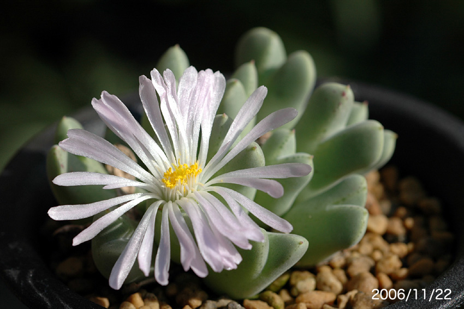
What's the depth of the white flower at column 177, row 175 in this frame? No need to be exact.
8 centimeters
please estimate depth for the narrow petal at column 272, row 170
No need to be exact.
8 centimeters
How wide does the hand have to open to take the white flower at column 177, row 175? No need to be exact.
3 centimeters
How far away does the green succulent leaf at column 259, row 266 sit from the point where this was shot? No need to be exact.
8 centimeters
